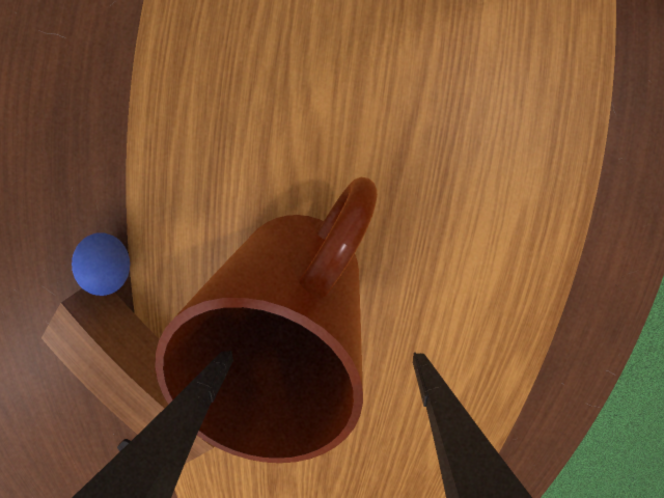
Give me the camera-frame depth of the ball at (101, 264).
179 millimeters

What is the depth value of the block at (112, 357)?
187 millimeters

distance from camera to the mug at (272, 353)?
184 millimeters

